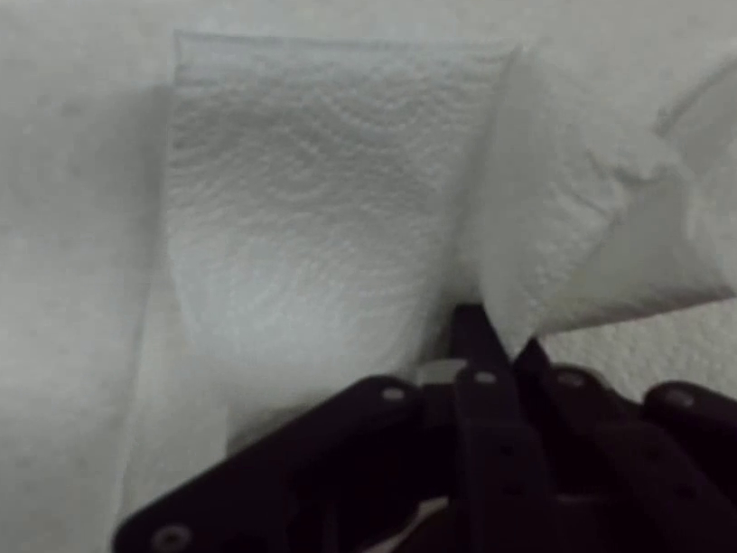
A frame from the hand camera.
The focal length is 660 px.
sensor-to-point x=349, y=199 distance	0.158 m
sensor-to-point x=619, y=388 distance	0.174 m
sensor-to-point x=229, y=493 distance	0.094 m
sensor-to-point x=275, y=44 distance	0.141 m
